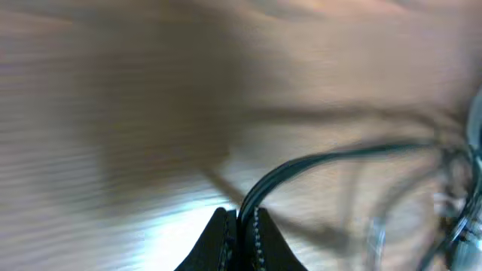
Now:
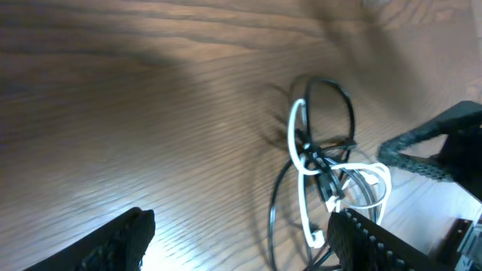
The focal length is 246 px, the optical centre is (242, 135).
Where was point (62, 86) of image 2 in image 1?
[162, 28]
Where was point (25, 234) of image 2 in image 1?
[100, 193]
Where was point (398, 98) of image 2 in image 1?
out of view
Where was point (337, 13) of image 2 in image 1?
out of view
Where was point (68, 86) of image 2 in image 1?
[168, 28]
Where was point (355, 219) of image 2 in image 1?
on the gripper
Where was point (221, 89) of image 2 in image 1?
[354, 59]
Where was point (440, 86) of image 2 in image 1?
out of view
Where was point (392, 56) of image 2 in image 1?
out of view
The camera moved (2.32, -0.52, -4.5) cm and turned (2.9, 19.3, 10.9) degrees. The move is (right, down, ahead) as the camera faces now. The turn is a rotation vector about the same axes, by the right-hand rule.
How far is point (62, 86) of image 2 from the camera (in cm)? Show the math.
Same point in image 1: (162, 28)
Lens distortion: small
With the camera's turn undone = (162, 28) rotated by (-2.9, -19.3, -10.9) degrees = (35, 51)
Disparity in y = 51 − 86 = -35 px
Pixels from centre = 51 − 135 = -84 px
Depth = (focal length × move down − pixels from centre × move ahead) / disparity = (246 × (-0.52) − (-84) × (-4.5)) / (-35) = (-127.92 − 378) / (-35) = -505.92 / (-35) = 14.5 cm
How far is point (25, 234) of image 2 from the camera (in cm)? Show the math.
Same point in image 1: (100, 193)
Lens distortion: small
With the camera's turn undone = (100, 193) rotated by (-2.9, -19.3, -10.9) degrees = (-26, 272)
Disparity in x = -26 − 25 = -51 px
Pixels from centre = -26 − 242 = -268 px
Depth = (focal length × move right − pixels from centre × move ahead) / disparity = (246 × 2.32 − (-268) × (-4.5)) / (-51) = (570.72 − 1206) / (-51) = -635.28 / (-51) = 12.5 cm
